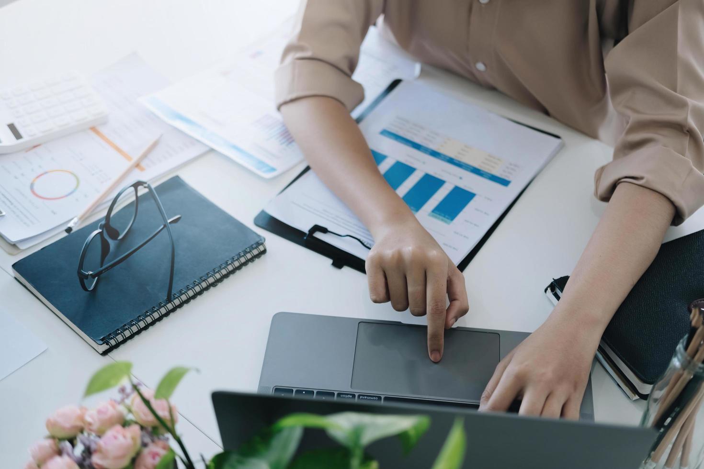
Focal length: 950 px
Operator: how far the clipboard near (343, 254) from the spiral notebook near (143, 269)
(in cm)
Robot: 19.3 cm
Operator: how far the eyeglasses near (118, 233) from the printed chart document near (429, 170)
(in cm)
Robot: 33.4 cm
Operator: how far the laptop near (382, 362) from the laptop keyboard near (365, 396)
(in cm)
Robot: 3.9 cm
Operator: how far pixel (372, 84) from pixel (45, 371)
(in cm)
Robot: 52.6 cm
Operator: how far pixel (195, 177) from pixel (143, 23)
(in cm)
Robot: 34.0 cm
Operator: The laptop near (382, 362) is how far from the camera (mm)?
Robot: 851 mm
